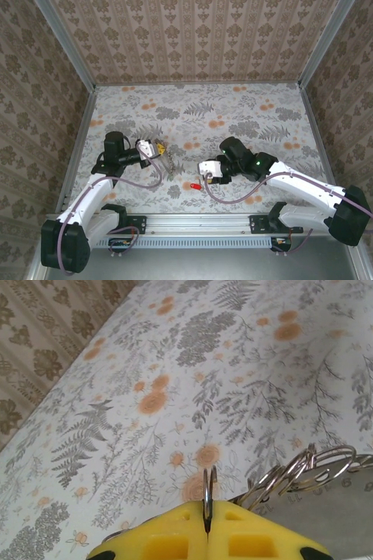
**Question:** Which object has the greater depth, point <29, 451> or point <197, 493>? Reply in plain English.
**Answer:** In terms of distance to the camera, between point <29, 451> and point <197, 493> the larger belongs to point <29, 451>.

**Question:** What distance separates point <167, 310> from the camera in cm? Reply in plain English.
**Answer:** Point <167, 310> lies at roughly 62.1 centimetres from the camera.

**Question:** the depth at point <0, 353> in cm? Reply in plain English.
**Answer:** The depth at point <0, 353> is 55.7 centimetres.

